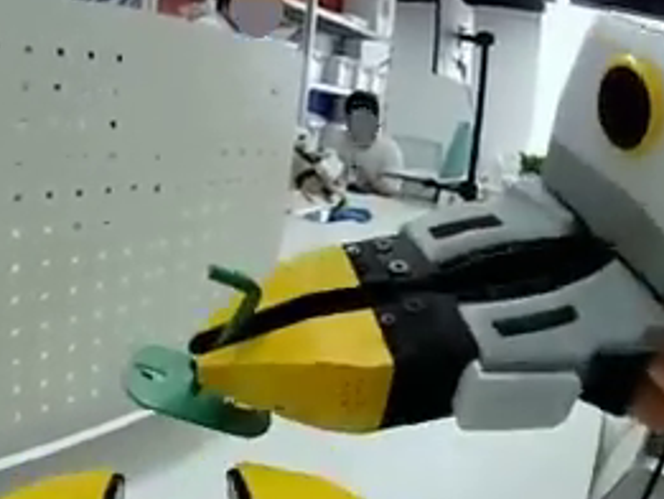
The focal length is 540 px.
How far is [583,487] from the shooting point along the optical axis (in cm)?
49.3

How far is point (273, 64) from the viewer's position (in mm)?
519

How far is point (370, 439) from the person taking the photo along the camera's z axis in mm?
540

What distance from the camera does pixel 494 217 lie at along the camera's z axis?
17.3 centimetres

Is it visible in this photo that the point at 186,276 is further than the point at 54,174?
Yes

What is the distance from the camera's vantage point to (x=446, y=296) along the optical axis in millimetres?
143

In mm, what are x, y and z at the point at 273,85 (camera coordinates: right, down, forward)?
(-54, -165, 524)

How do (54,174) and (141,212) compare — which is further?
(141,212)

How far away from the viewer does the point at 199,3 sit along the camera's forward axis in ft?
10.136

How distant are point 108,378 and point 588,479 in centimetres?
51.5

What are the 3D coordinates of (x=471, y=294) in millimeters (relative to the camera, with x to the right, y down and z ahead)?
(39, 12, 145)

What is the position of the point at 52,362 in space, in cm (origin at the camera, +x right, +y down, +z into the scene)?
(-21.7, 9.4, 37.9)

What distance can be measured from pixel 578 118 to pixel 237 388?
127 millimetres

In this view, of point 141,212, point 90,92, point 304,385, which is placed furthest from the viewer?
point 141,212

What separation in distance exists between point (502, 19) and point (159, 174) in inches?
232.66

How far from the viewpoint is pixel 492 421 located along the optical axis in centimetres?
12.9

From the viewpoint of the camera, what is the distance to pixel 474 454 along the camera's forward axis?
0.538 metres

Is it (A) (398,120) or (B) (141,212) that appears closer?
(B) (141,212)

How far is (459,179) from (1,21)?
83.90 inches

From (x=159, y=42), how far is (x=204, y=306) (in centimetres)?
26.1

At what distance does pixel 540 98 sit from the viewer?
207.91 inches

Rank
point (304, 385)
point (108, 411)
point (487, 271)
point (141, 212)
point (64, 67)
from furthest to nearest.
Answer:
1. point (108, 411)
2. point (141, 212)
3. point (64, 67)
4. point (487, 271)
5. point (304, 385)

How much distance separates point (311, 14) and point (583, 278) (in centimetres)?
371.3
